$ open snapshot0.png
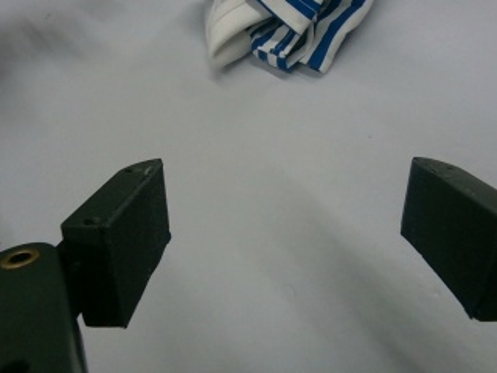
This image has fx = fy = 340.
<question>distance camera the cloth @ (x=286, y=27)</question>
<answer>Estimated at 21 centimeters.</answer>
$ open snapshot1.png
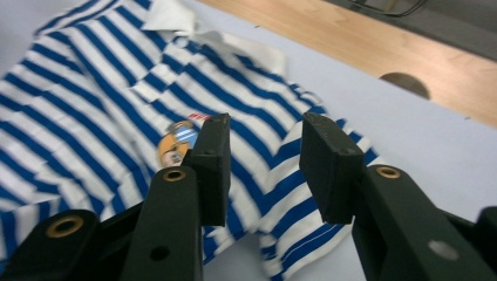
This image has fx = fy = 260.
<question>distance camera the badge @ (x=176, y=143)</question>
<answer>Roughly 16 centimeters from the viewpoint.</answer>
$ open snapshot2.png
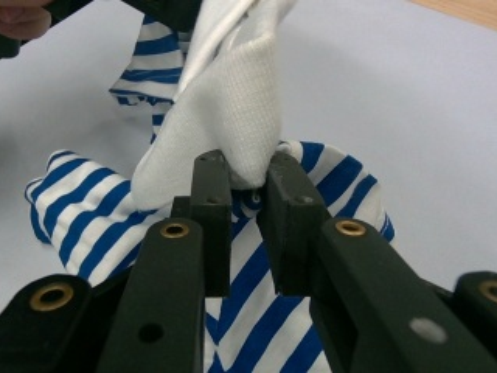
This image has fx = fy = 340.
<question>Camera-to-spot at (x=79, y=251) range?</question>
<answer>The spot at (x=79, y=251) sits about 17 centimeters away.</answer>
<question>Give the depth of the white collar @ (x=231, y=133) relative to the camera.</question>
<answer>I'd say 10 centimeters.</answer>
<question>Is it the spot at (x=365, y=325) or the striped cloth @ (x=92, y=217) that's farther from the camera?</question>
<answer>The striped cloth @ (x=92, y=217), it's more distant.</answer>
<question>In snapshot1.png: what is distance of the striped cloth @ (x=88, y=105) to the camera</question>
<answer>22 centimeters from the camera.</answer>
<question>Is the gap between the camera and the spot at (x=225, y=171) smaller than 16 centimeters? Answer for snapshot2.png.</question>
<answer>Yep</answer>
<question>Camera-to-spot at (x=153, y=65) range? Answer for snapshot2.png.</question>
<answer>21 centimeters or so.</answer>
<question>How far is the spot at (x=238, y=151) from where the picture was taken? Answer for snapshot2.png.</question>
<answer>About 10 centimeters.</answer>
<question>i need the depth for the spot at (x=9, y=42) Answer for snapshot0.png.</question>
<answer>Looks like 37 centimeters.</answer>
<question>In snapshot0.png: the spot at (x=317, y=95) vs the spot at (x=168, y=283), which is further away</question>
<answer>The spot at (x=317, y=95) is the farther one.</answer>
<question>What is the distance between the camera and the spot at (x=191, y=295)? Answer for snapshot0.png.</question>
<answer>Its depth is about 15 centimeters.</answer>
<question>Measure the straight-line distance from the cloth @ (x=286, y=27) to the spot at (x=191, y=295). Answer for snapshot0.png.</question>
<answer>They're about 17 centimeters apart.</answer>
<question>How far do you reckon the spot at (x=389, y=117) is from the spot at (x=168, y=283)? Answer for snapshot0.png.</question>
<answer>Looks like 14 centimeters.</answer>
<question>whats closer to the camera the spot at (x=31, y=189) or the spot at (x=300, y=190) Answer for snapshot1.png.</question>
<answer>The spot at (x=300, y=190) sits closer.</answer>
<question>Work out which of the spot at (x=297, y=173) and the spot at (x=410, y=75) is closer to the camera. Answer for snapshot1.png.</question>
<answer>That's the spot at (x=297, y=173).</answer>
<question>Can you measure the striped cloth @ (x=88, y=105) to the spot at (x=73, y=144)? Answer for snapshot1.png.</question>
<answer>Straight line: 4 centimeters.</answer>
